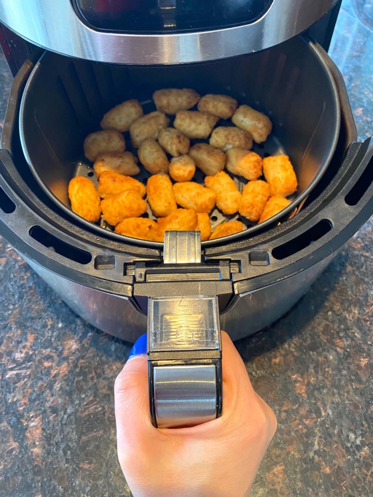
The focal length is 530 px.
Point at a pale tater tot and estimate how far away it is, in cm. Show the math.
Pixel: (175, 99)
Edge pixels: (154, 101), (200, 97)
Apparent size = sqrt((200 - 154)^2 + (101 - 97)^2) = 46 px
True size ≈ 3.6 cm
Depth = focal length * true size / apparent size = 530 * 3.6 / 46 = 41.5 cm
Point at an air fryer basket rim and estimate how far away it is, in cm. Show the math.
Pixel: (215, 242)
Edge pixels: (36, 177), (335, 150)
Apparent size = sqrt((335 - 36)^2 + (177 - 150)^2) = 300 px
True size ≈ 17.1 cm
Depth = focal length * true size / apparent size = 530 * 17.1 / 300 = 30.2 cm
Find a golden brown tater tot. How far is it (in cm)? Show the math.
Pixel: (84, 199)
Edge pixels: (75, 177), (95, 222)
Apparent size = sqrt((95 - 75)^2 + (222 - 177)^2) = 49 px
True size ≈ 3.5 cm
Depth = focal length * true size / apparent size = 530 * 3.5 / 49 = 37.9 cm
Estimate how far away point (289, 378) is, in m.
0.341
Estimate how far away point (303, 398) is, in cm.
33.4
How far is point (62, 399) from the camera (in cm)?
33.6
